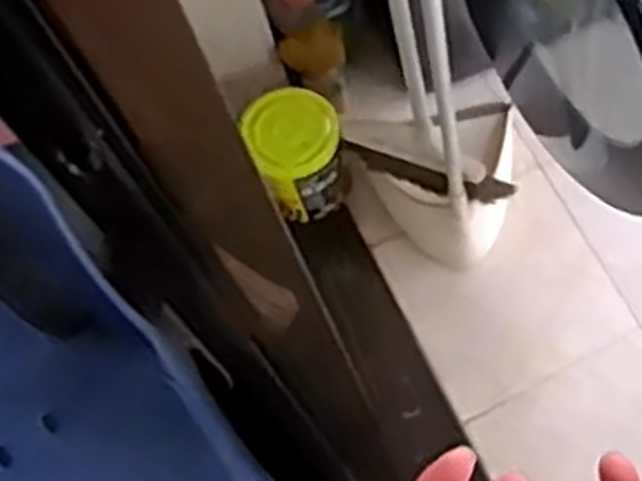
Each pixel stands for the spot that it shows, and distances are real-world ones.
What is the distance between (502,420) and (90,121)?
1.059m

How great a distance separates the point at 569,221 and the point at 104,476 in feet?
2.376

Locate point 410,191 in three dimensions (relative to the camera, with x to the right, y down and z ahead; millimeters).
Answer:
(132, -72, 1520)

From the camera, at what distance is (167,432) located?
1136 millimetres

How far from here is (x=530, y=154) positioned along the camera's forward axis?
5.033 ft

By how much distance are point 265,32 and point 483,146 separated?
36.1 centimetres

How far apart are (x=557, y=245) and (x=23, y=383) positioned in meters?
0.727

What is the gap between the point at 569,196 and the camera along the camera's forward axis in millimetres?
1507

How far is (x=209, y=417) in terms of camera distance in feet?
3.838

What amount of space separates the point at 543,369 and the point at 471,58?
0.483 meters

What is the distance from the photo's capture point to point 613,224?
146.4 cm

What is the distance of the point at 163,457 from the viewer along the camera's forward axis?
1.127 metres

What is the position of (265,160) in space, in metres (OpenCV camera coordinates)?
(-0.070, -0.109, 1.429)

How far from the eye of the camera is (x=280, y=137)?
4.726 ft

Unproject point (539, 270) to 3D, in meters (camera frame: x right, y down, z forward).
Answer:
(0.319, 0.044, 1.487)

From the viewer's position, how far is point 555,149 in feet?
4.644

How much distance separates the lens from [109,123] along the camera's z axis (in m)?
0.464
